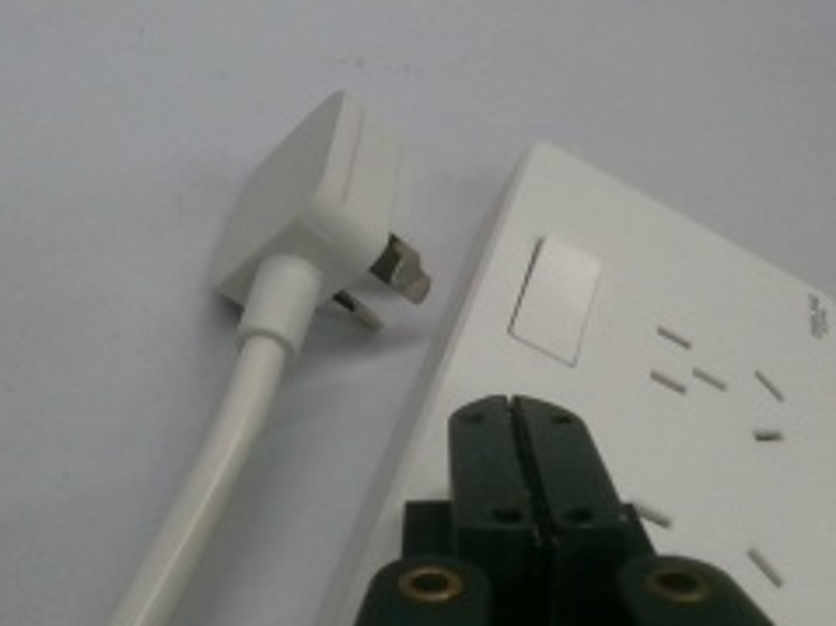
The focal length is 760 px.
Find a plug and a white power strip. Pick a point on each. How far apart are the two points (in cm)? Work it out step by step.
Plug: pixel (309, 239), depth ≈ 12.8 cm
White power strip: pixel (627, 323), depth ≈ 15.1 cm
Gap across the image ≈ 6.1 cm
Depth gap = 15.1 − 12.8 = 2.3 cm
Straight-line distance = √(gap across the image² + depth gap²) = √(6.1² + 2.3²) = 6.5 cm
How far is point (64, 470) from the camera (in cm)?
12.2
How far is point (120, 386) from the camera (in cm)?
13.3
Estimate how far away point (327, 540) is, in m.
0.132
